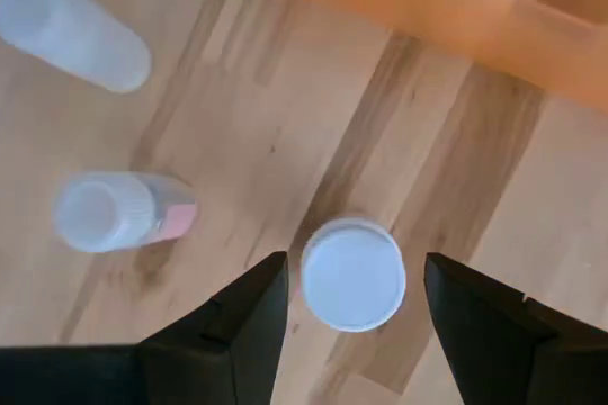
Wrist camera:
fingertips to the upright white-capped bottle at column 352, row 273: 1.5 cm.
